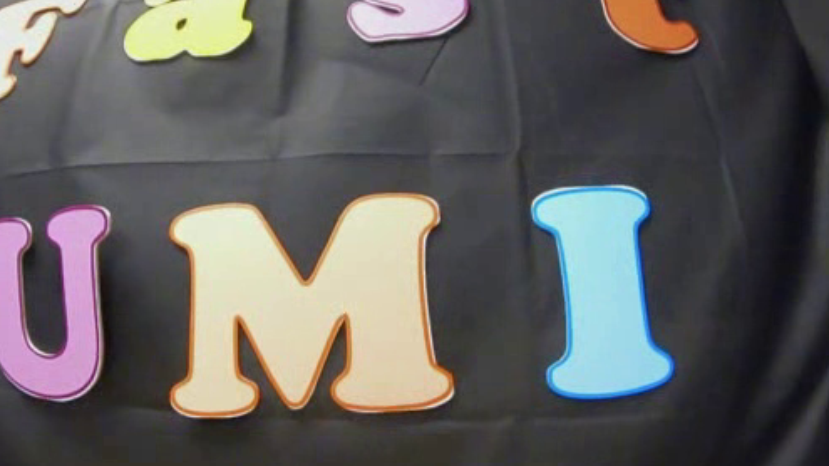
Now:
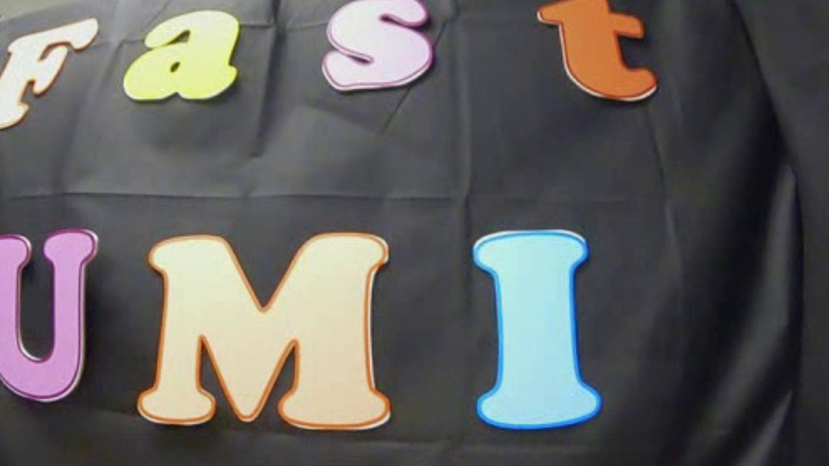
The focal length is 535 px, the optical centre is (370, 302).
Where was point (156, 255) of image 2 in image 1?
[177, 229]
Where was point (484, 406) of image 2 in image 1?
[554, 376]
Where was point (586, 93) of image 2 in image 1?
[631, 44]
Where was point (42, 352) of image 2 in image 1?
[54, 346]
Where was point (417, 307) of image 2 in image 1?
[475, 272]
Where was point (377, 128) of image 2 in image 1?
[414, 80]
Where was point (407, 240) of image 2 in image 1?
[459, 199]
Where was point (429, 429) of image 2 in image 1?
[495, 405]
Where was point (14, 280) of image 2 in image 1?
[15, 268]
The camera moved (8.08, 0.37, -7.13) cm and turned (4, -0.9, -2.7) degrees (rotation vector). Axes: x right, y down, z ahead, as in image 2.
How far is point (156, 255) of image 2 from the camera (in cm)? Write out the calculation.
In image 1: (177, 229)
Lens distortion: too large to triangulate
Depth ≈ 77.4 cm
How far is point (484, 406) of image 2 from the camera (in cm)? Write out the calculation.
In image 1: (554, 376)
Lens distortion: too large to triangulate
Depth ≈ 69.6 cm
